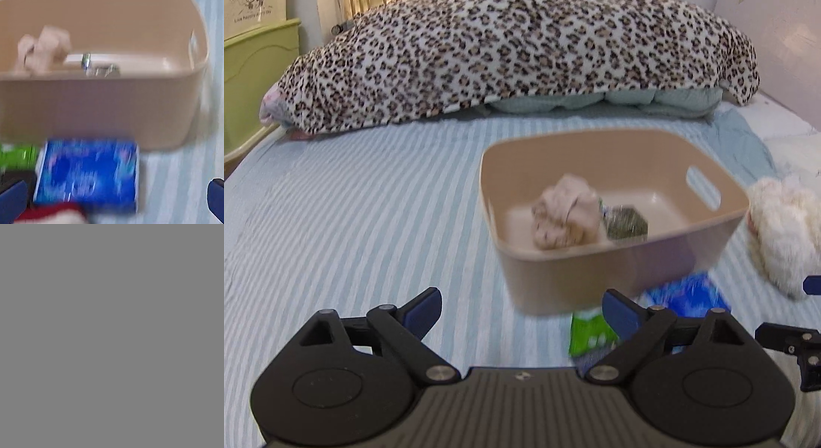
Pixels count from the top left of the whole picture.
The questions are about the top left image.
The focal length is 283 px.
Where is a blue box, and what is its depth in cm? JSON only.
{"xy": [87, 176], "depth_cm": 25.1}
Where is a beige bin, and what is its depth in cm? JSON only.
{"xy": [70, 108], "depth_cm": 25.6}
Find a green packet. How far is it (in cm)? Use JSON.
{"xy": [8, 155], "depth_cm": 29.7}
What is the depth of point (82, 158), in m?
0.264
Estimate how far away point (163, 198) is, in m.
0.272
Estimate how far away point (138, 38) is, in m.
0.412
